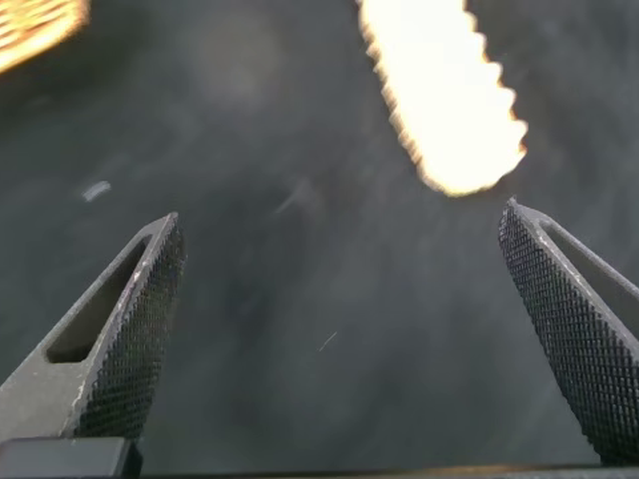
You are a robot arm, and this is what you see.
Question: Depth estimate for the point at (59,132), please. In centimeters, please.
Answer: Roughly 18.4 centimeters

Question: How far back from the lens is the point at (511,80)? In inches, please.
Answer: Roughly 12.1 inches

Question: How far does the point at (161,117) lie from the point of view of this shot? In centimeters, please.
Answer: Roughly 20.3 centimeters

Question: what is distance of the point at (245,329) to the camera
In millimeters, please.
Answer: Roughly 189 millimeters

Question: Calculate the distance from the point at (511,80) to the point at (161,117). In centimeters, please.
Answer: Roughly 24.1 centimeters

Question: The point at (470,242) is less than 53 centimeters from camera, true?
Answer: Yep

